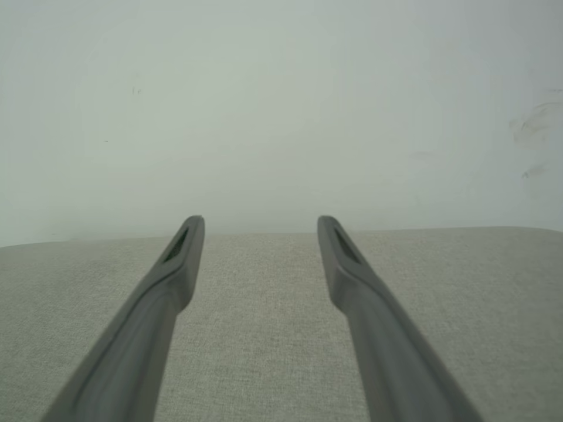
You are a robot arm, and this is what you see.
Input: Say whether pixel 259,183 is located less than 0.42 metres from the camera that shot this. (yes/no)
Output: no
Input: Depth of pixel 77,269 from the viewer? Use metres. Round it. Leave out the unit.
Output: 0.41
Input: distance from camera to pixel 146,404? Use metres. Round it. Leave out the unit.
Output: 0.06
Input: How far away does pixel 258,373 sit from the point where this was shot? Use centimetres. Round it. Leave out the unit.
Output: 23
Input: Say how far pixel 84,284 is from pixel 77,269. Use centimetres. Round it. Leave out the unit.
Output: 6
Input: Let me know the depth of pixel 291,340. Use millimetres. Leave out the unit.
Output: 262
